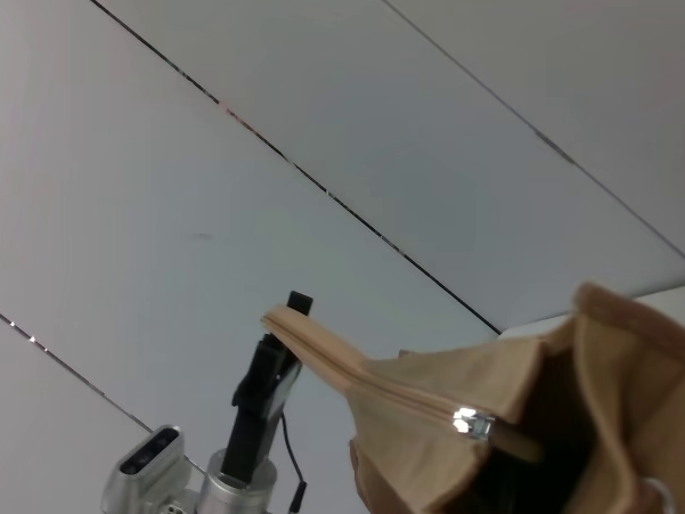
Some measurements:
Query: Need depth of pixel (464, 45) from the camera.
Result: Along the camera's viewing axis, pixel (464, 45) is 0.720 m out.
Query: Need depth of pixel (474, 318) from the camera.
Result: Along the camera's viewing axis, pixel (474, 318) is 1.018 m out.
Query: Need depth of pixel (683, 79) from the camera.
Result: Along the camera's viewing axis, pixel (683, 79) is 0.609 m out.
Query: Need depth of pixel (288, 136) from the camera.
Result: Along the camera's viewing axis, pixel (288, 136) is 0.954 m out.
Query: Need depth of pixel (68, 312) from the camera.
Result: Along the camera's viewing axis, pixel (68, 312) is 0.869 m out.
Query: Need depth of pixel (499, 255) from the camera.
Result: Along the camera's viewing axis, pixel (499, 255) is 0.897 m out.
